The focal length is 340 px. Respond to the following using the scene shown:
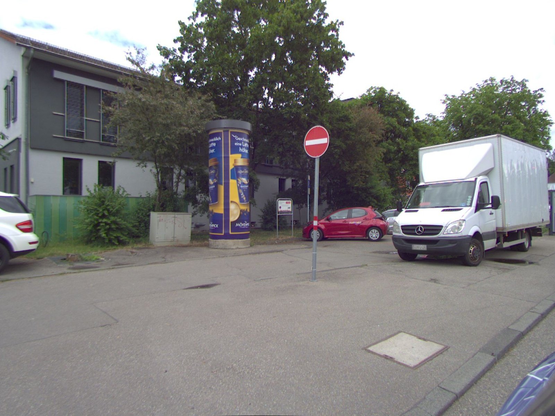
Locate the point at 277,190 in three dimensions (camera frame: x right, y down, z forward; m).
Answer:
(-0.03, -1.23, 25.07)

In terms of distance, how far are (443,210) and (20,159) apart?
15511mm

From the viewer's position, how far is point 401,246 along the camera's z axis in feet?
30.4

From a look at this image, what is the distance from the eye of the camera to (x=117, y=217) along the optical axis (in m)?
11.8

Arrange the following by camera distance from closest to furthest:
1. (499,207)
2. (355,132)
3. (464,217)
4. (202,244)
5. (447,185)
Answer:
(464,217)
(499,207)
(447,185)
(202,244)
(355,132)

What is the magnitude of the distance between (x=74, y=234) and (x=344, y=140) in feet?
44.3

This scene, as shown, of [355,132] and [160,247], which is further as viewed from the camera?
[355,132]

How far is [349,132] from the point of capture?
1836cm

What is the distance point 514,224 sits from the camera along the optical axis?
9.86 m

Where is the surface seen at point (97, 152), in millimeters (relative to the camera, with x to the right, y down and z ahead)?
(-8400, -2505, 15674)

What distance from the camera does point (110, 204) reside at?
11.5 meters

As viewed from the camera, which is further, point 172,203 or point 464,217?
point 172,203

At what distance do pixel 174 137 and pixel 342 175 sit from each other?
1349cm

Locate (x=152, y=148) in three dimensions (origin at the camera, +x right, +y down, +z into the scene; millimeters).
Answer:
(-4001, -1834, 10788)

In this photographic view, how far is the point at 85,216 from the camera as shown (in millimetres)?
11451

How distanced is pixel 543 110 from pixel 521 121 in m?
6.02

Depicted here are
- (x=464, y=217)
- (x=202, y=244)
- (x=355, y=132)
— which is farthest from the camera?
(x=355, y=132)

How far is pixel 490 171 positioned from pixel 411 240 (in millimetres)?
3189

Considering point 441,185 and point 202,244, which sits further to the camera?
point 202,244

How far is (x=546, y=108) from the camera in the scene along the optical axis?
42634mm

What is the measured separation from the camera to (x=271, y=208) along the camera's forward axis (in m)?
20.1

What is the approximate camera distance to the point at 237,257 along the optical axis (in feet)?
32.3

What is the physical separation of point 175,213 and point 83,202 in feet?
10.0
